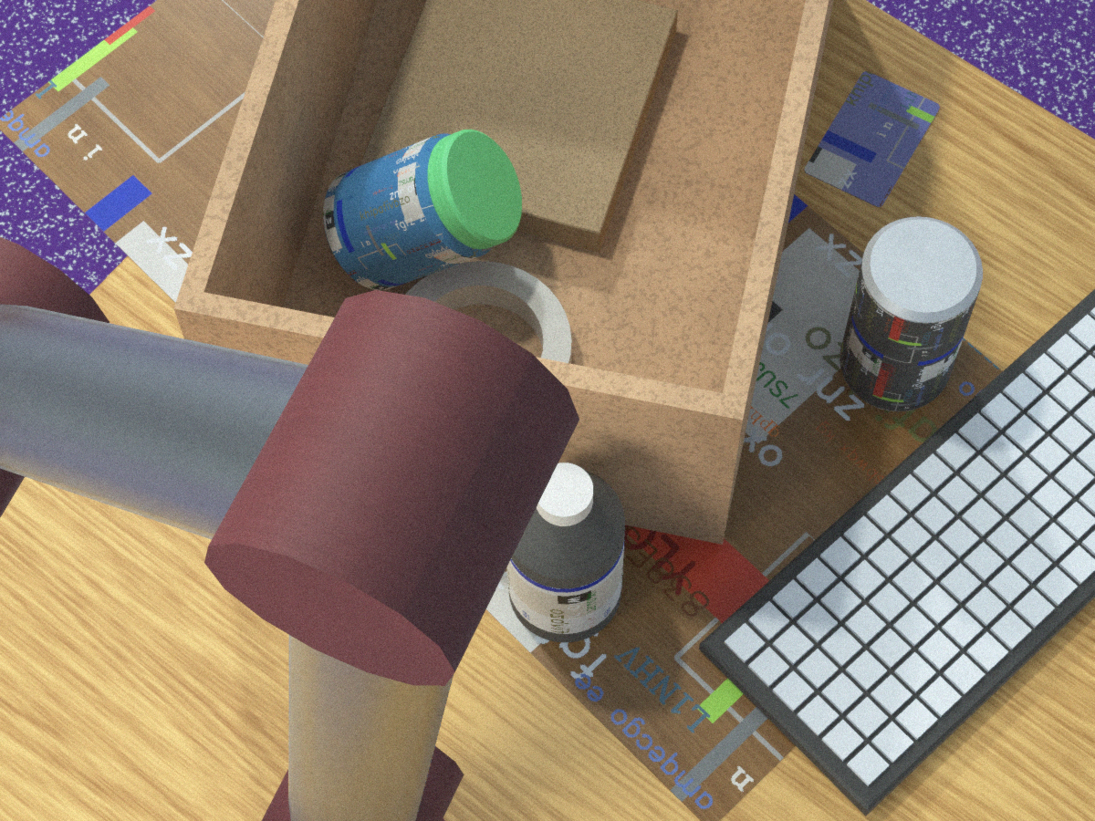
Question: Compare the depth of the card near (871, 139) and the bottle near (569, 558). Which is farther?
Answer: the card

Question: does the box near (536, 97) sit further than 3 m away from the lens
Return a boolean.
Answer: false

Question: Am I right that pixel (636, 399) is closer to the camera than pixel (314, 702), or not? Return a boolean.
Answer: false

Question: Check whether the distance from the camera to pixel (900, 471) exceeds 0.94 m. Return a boolean.
Answer: true

Question: Do you think the can near (910, 313) or pixel (839, 48) is closer to the camera?
Answer: The can near (910, 313) is closer.

